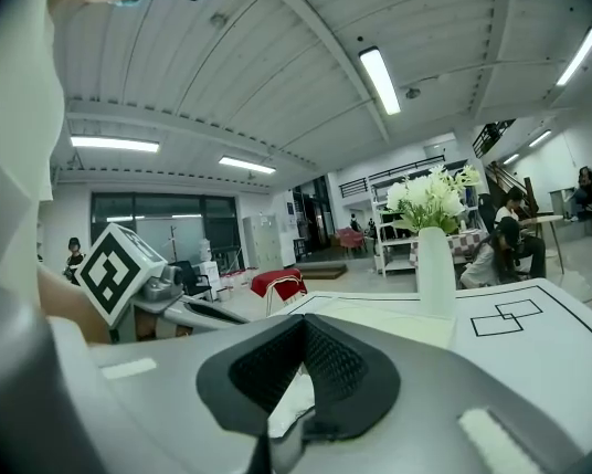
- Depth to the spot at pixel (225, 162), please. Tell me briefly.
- Maybe 2.37m.
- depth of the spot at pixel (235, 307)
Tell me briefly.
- Its depth is about 2.55m.
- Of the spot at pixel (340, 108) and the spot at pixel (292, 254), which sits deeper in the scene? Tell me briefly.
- The spot at pixel (292, 254) lies farther out.
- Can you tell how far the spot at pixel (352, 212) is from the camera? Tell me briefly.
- Looks like 4.81m.
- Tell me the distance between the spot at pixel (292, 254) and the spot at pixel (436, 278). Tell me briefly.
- Best guess: 4.41m.
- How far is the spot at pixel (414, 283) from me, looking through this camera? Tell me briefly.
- Its depth is about 2.04m.
